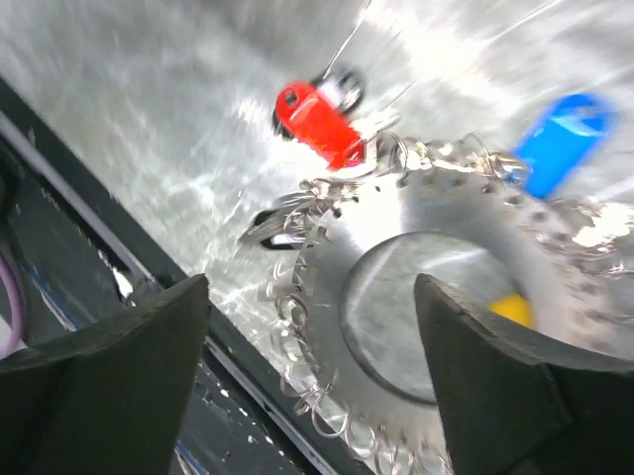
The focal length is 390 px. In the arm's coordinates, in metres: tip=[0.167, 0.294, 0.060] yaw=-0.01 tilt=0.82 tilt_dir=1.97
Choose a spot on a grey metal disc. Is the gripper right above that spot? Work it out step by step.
Grey metal disc: pixel (493, 217)
Spot straight below the gripper: (354, 259)
Offset right in the image ~ 0.064 m
Offset up in the image ~ 0.023 m
Image right, in the arm's axes = (cos(yaw), sin(yaw)) = (cos(-0.01), sin(-0.01)) = (1.000, -0.010)
Image up, in the arm's axes = (-sin(yaw), cos(yaw)) = (0.010, 1.000)
Move = offset right * image right + offset up * image up = 0.064 * (1.000, -0.010) + 0.023 * (0.010, 1.000) = (0.064, 0.022) m
Target = tip + move = (0.167, 0.294) + (0.064, 0.022) = (0.231, 0.316) m
Distance to move = sqrt(0.064**2 + 0.022**2) = 0.068 m
Lined up (within 0.02 m)? 0.068 >= 0.02, so no
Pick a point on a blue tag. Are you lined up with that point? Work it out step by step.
Blue tag: pixel (578, 123)
Spot straight below the gripper: (354, 259)
Offset right in the image ~ 0.092 m
Offset up in the image ~ 0.061 m
Image right, in the arm's axes = (cos(yaw), sin(yaw)) = (cos(-0.01), sin(-0.01)) = (1.000, -0.010)
Image up, in the arm's axes = (-sin(yaw), cos(yaw)) = (0.010, 1.000)
Move = offset right * image right + offset up * image up = 0.092 * (1.000, -0.010) + 0.061 * (0.010, 1.000) = (0.093, 0.060) m
Target = tip + move = (0.167, 0.294) + (0.093, 0.060) = (0.260, 0.354) m
Distance to move = sqrt(0.093**2 + 0.060**2) = 0.111 m
Lined up (within 0.02 m)? 0.111 >= 0.02, so no
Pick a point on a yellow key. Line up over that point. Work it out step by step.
Yellow key: pixel (513, 307)
Spot straight below the gripper: (354, 259)
Offset right in the image ~ 0.073 m
Offset up in the image ~ -0.016 m
Image right, in the arm's axes = (cos(yaw), sin(yaw)) = (cos(-0.01), sin(-0.01)) = (1.000, -0.010)
Image up, in the arm's axes = (-sin(yaw), cos(yaw)) = (0.010, 1.000)
Move = offset right * image right + offset up * image up = 0.073 * (1.000, -0.010) + (-0.016) * (0.010, 1.000) = (0.073, -0.017) m
Target = tip + move = (0.167, 0.294) + (0.073, -0.017) = (0.240, 0.277) m
Distance to move = sqrt(0.073**2 + (-0.017)**2) = 0.075 m
Lined up before the move (within 0.02 m)? 0.075 >= 0.02, so no
